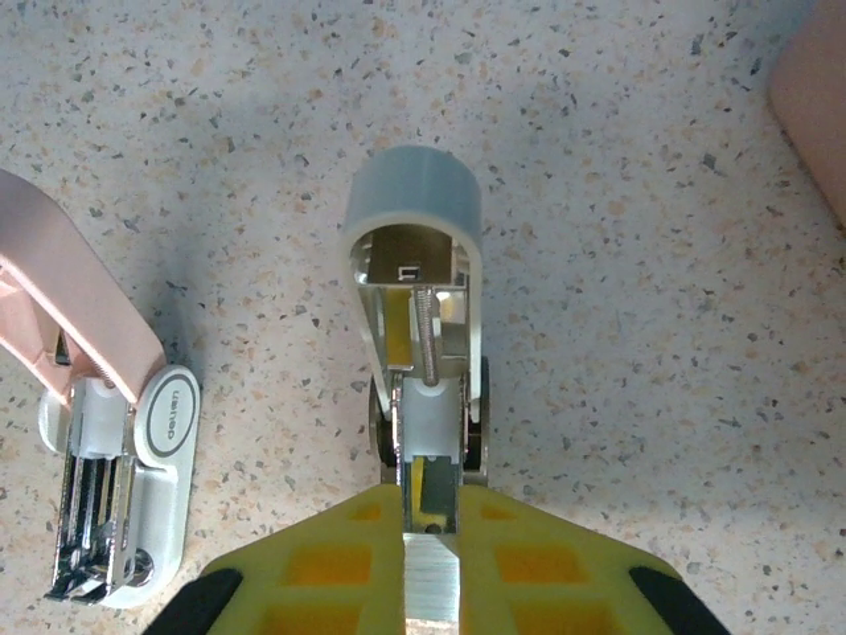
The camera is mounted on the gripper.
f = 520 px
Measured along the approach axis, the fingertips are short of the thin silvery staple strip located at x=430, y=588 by 0.012 m.
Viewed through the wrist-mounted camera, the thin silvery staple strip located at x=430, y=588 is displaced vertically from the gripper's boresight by 0.036 m down.
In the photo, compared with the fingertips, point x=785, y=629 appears lower.
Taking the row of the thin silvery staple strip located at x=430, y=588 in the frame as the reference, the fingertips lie above it.
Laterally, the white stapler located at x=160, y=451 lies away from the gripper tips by 0.067 m left.
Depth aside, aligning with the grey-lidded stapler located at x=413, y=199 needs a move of 0.003 m left and 0.055 m up.
